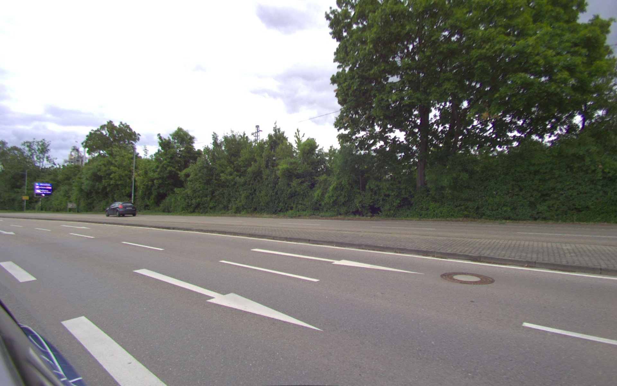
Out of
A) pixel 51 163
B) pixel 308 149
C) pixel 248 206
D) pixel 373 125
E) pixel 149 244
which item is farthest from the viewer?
pixel 51 163

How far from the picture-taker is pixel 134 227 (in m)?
18.2

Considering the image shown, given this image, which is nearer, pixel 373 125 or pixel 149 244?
pixel 149 244

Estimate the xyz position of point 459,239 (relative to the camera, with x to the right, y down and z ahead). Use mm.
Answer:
(4523, 1355, 9340)

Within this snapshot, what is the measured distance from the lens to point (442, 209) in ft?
61.3

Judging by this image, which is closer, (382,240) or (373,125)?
(382,240)

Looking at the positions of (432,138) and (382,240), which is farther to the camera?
(432,138)

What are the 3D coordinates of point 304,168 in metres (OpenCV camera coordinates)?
(0.07, -1.74, 24.21)

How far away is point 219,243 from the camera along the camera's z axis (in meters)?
10.5

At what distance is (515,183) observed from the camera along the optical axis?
56.2 ft

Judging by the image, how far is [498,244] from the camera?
8246 millimetres

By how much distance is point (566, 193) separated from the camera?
15.0 m

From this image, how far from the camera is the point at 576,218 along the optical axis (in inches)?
582

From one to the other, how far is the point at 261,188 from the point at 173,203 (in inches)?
545

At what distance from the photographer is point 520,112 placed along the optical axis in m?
18.4

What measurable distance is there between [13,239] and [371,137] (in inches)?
776

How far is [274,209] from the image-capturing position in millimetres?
25347

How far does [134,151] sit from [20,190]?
42.6 metres

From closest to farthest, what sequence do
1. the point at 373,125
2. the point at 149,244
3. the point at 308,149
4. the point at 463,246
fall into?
1. the point at 463,246
2. the point at 149,244
3. the point at 373,125
4. the point at 308,149

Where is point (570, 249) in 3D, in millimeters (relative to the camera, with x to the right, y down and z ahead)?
(6163, 1281, 7404)

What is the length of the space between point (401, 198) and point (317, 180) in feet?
23.6

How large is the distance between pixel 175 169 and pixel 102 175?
41.6ft

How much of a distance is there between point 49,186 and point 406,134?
64.5 meters
